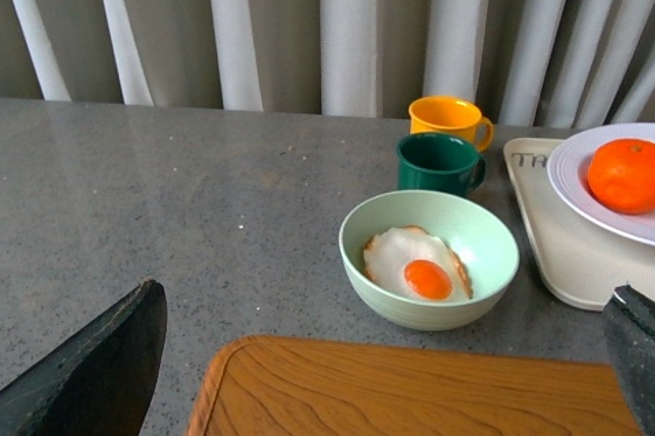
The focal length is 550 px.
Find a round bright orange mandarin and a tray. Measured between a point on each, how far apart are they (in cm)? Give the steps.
Round bright orange mandarin: at (631, 171), depth ≈ 48.8 cm
Tray: at (583, 260), depth ≈ 47.1 cm
Gap across the image ≈ 9.3 cm
Depth gap = 48.8 - 47.1 = 1.7 cm
Straight-line distance = √(gap across the image² + depth gap²) = √(9.3² + 1.7²) = 9.5 cm
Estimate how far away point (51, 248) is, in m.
0.47
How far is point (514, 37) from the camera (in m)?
0.65
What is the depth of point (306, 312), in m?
0.41
